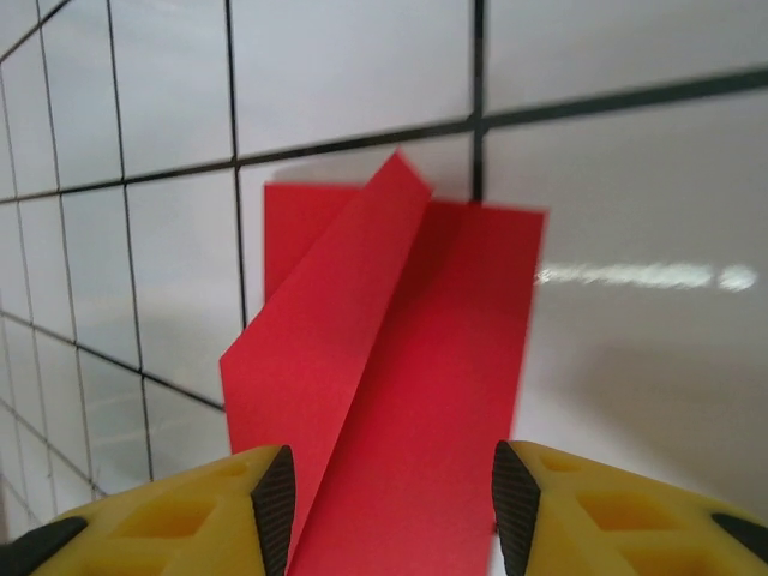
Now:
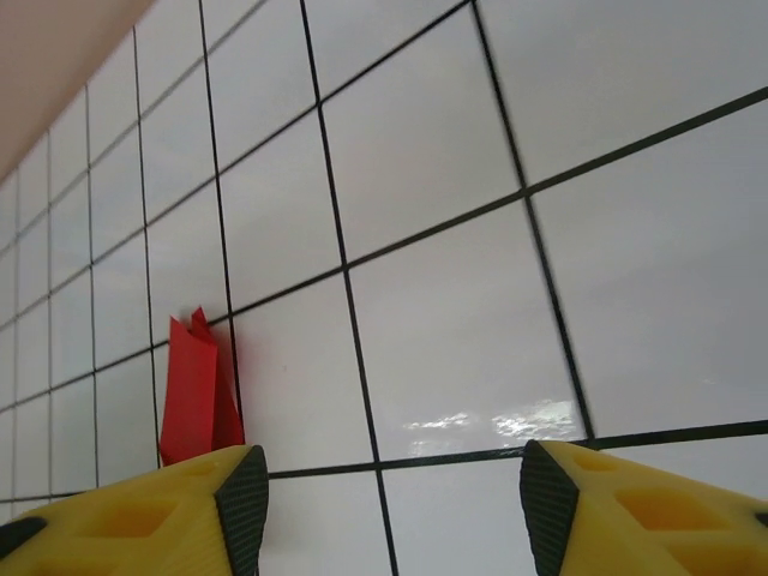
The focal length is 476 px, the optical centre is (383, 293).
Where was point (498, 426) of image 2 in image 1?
out of view
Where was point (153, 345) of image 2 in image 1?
[125, 177]
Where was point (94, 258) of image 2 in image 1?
[41, 13]
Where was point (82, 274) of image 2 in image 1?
[30, 37]
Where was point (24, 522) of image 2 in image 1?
on the gripper
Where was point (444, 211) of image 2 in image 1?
out of view
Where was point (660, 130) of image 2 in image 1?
out of view
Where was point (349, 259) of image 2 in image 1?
[493, 107]
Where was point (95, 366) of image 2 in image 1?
[59, 185]
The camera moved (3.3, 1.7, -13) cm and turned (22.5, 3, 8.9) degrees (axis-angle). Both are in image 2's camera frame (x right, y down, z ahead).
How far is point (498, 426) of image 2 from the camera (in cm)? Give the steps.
In image 1: out of view, so can't triangulate
Depth: about 19.1 cm
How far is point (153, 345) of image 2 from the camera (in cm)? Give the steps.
In image 1: (125, 177)
Lens distortion: small
Without the rotation = (125, 177) rotated by (-22.5, -3, -8.9) degrees = (91, 410)
Parallax in y = 410 - 345 = 65 px
Pixels from centre = 410 - 293 = 117 px
Depth = (focal length * move down - pixels from centre * move ahead) / parallax = (476 * 1.7 - 117 * (-13)) / 65 = (809.2 - (-1521)) / 65 = 2330.2 / 65 = 35.8 cm
